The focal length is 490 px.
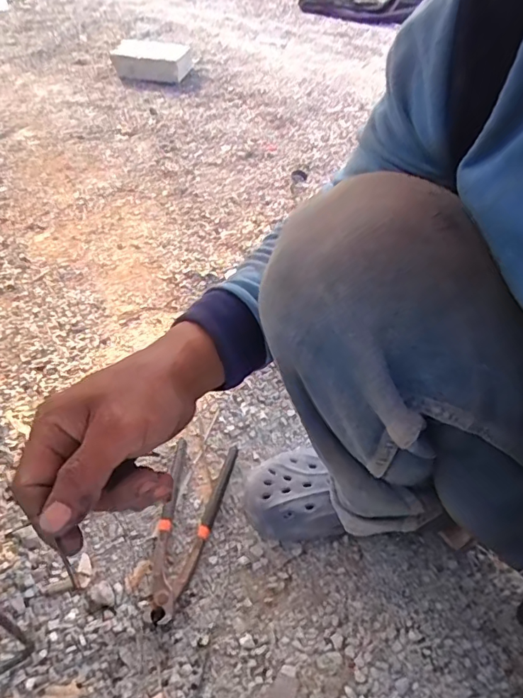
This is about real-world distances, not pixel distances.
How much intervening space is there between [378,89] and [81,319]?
4.748ft

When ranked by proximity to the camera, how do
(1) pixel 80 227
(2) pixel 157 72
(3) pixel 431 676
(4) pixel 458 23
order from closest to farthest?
1. (4) pixel 458 23
2. (3) pixel 431 676
3. (1) pixel 80 227
4. (2) pixel 157 72

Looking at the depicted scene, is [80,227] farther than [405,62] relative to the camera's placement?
Yes

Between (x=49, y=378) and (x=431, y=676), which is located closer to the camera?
(x=431, y=676)

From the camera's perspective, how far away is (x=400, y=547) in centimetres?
57.1

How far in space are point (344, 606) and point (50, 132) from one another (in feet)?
4.499

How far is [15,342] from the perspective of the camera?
2.564 ft

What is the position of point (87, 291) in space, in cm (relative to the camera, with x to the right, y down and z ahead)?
(-30.9, -10.3, 87.8)

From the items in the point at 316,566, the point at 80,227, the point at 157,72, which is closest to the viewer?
the point at 316,566

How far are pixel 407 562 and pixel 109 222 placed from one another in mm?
841

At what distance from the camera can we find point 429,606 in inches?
20.81

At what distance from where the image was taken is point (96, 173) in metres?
1.182

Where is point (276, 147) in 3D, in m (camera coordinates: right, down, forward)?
(0.040, -0.561, 1.375)

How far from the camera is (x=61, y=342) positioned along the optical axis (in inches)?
30.97

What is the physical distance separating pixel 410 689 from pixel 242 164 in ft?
3.749

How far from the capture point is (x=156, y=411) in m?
0.279

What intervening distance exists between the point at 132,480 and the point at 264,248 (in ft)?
0.690

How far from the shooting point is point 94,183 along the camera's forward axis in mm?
1146

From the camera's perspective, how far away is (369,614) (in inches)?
20.46

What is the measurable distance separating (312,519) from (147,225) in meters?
0.735

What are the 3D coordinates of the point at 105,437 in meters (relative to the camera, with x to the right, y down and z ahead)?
(-0.081, 0.046, 0.257)

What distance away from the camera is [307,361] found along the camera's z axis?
27.5 centimetres

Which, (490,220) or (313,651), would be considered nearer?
(490,220)
